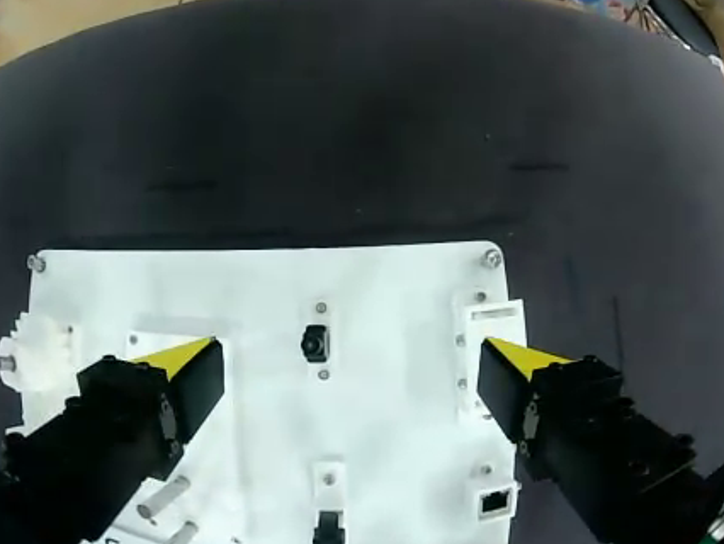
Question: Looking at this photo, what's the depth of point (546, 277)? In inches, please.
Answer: Somewhere near 7.0 inches.

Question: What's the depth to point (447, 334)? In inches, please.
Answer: Around 6.7 inches.

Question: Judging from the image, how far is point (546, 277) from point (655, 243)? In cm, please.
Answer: ~9.9 centimeters

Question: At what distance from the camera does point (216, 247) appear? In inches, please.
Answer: Looks like 7.0 inches.

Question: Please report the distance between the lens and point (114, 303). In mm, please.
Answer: It's 168 millimeters away.

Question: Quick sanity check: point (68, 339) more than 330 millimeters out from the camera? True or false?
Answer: false

